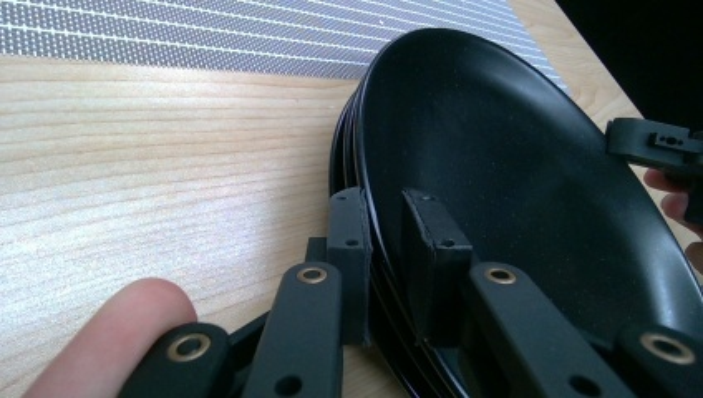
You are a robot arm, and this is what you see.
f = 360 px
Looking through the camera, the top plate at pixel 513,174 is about 21.0 cm away.
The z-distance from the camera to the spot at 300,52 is 19.8 cm.
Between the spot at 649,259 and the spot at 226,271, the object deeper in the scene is the spot at 649,259.
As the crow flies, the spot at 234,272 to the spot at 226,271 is 0.3 cm.
